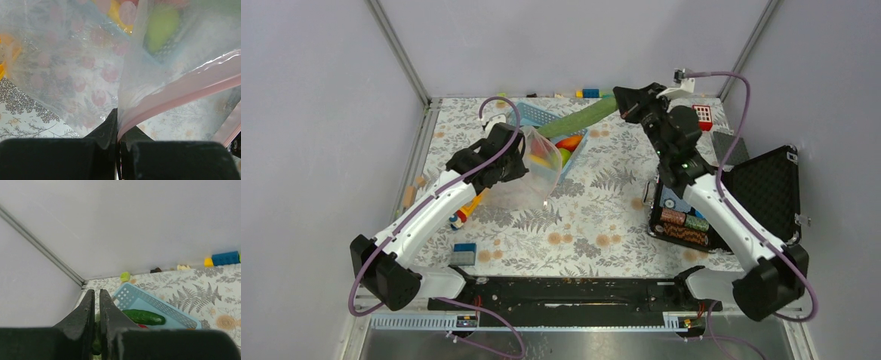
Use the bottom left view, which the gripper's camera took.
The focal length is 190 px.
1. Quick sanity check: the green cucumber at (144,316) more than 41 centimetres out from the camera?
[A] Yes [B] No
A
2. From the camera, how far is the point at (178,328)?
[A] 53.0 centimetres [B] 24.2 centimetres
A
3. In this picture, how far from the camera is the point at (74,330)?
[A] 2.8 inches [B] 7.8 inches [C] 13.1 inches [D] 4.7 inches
A
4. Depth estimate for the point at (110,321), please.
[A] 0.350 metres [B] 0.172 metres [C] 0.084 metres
C
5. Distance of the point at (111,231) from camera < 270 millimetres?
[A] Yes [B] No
B
